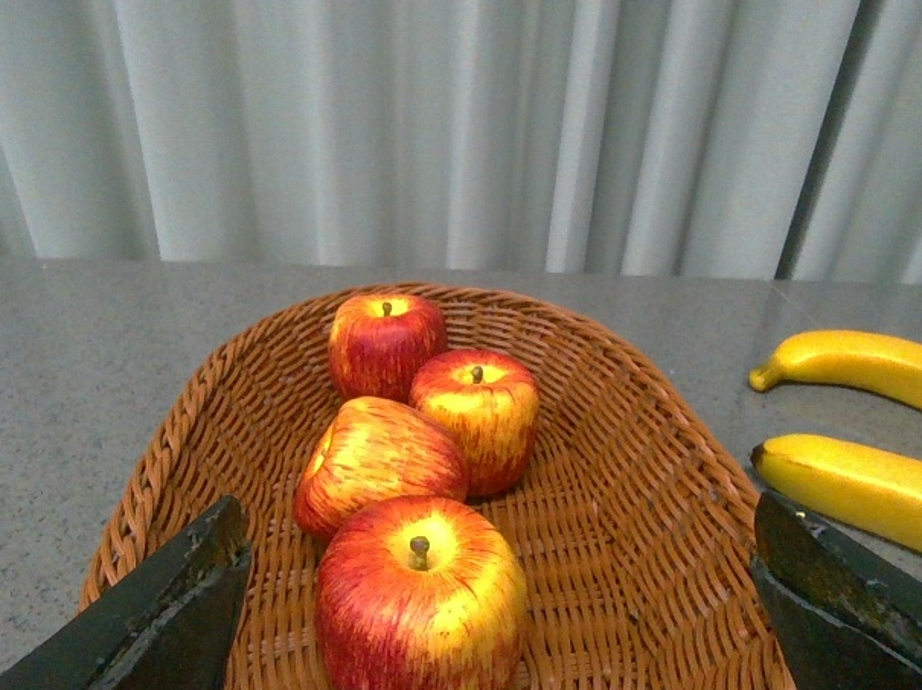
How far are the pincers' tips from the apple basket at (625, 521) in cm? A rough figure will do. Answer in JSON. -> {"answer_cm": 20}
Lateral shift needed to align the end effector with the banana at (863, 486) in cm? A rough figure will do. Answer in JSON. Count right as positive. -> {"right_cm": 21}
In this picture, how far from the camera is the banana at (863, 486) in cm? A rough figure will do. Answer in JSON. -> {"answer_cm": 30}
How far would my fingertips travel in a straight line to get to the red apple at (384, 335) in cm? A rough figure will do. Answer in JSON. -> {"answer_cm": 23}
